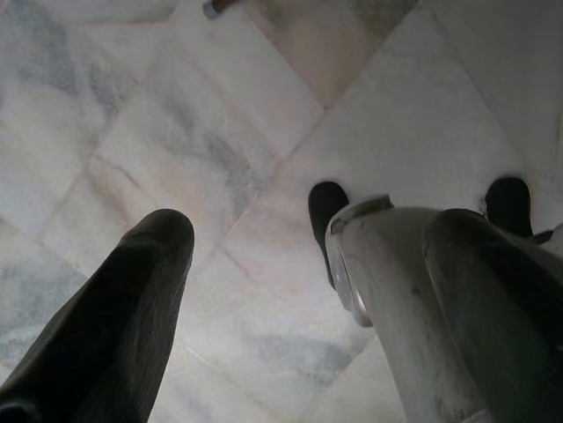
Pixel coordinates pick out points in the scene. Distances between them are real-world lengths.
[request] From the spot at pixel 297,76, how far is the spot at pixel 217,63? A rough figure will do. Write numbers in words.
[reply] thirteen centimetres
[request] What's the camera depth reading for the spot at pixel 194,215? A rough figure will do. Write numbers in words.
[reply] sixty-one centimetres
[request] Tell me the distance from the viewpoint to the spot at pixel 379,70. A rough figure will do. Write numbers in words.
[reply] fifty-six centimetres
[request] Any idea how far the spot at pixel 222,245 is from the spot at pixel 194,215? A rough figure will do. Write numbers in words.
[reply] seven centimetres
